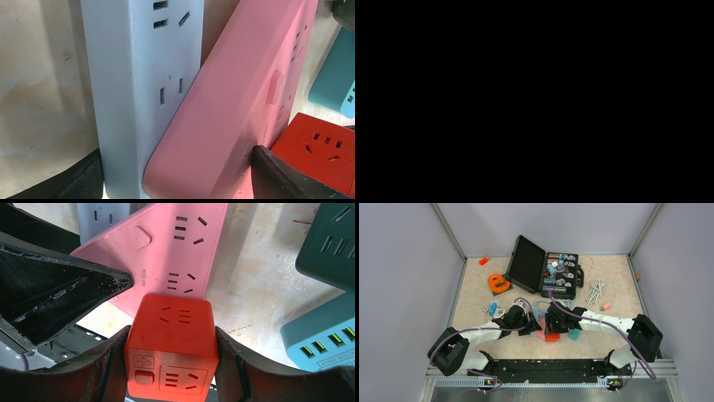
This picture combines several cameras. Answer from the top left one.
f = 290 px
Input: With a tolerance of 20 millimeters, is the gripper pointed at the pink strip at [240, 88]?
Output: no
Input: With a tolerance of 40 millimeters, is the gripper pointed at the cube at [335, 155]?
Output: no
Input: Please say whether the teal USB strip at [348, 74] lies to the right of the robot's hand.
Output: yes
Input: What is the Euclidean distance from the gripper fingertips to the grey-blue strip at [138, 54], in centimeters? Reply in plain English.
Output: The separation between the fingertips and the grey-blue strip at [138, 54] measures 6.6 centimeters.
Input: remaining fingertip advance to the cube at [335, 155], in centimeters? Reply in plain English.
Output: The gripper's remaining advance to be level with the cube at [335, 155] is 0.6 centimeters.
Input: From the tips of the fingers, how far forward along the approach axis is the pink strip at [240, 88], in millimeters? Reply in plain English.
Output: In the pointing direction, the distance still to close between the jaws and the pink strip at [240, 88] is 6 millimeters.
